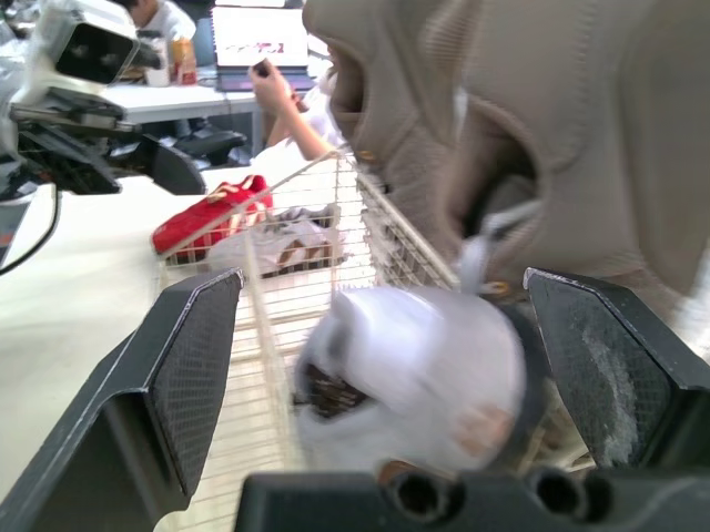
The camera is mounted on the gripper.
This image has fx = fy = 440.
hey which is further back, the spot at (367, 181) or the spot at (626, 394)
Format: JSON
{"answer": "spot at (367, 181)"}
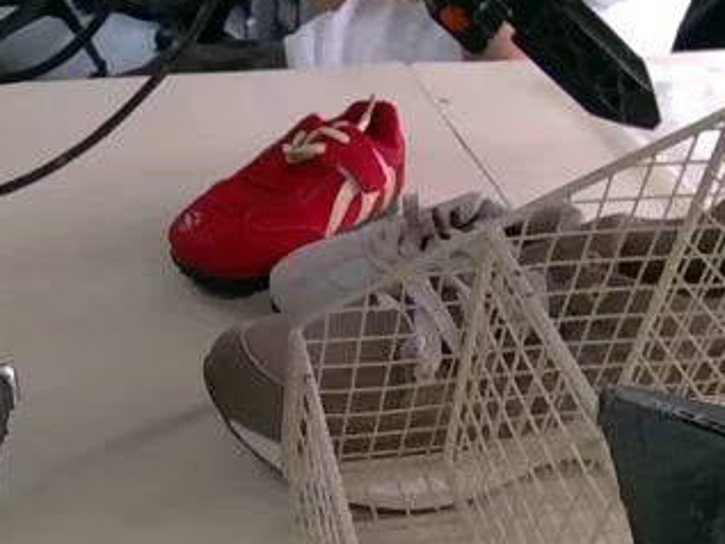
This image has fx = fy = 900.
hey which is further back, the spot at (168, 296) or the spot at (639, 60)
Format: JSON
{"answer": "spot at (168, 296)"}
